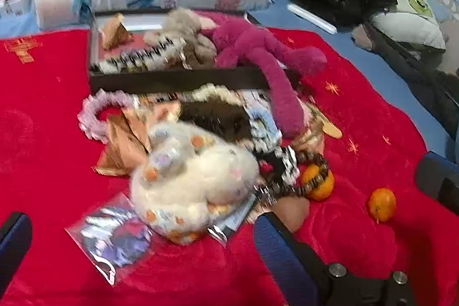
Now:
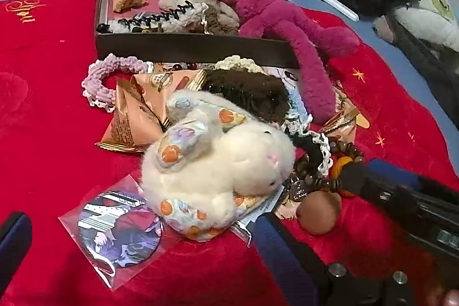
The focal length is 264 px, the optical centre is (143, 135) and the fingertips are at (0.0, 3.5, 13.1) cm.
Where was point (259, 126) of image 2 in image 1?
[225, 147]
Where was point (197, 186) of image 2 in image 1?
[175, 198]
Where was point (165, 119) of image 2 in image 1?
[149, 147]
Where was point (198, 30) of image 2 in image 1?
[178, 64]
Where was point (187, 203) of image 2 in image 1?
[167, 211]
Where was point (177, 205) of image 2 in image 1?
[159, 214]
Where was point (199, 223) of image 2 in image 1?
[177, 227]
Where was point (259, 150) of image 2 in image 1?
[223, 168]
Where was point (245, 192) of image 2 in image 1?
[217, 201]
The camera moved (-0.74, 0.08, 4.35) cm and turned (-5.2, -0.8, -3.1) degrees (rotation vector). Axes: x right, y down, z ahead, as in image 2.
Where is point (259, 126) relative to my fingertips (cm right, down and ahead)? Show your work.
In image 1: (225, 147)
Lens distortion: too large to triangulate
Depth ≈ 16.5 cm
Right of the camera ≈ 7.8 cm
Down from the camera ≈ -0.6 cm
From the fingertips = (right, down, depth) − fingertips = (7.8, -0.6, 16.5) − (0.0, 3.5, 13.1) = (7.8, -4.1, 3.4) cm
Between the fingers? no
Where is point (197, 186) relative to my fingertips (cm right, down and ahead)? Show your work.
In image 1: (175, 198)
Lens distortion: small
Without the rotation = (175, 198) rotated by (5.2, 0.8, 3.1) degrees = (175, 175)
Parallax in x = 175 − 197 = -22 px
Pixels from centre = 175 − 143 = 32 px
Depth = (focal length × move right − pixels from centre × move ahead) ÷ parallax = (264 × (-0.74) − 32 × 4.35) ÷ (-22) = (-195.36 − 139.2) ÷ (-22) = -334.56 ÷ (-22) = 15.2 cm
Right of the camera = (x − centre x) × depth ÷ focal length = (197 − 143) × 15.2 ÷ 264 = 3.1 cm
Down from the camera = (y − centre y) × depth ÷ focal length = (186 − 135) × 15.2 ÷ 264 = 2.9 cm
From the fingertips = (right, down, depth) − fingertips = (3.1, 2.9, 15.2) − (0.0, 3.5, 13.1) = (3.1, -0.6, 2.1) cm
Between the fingers? no
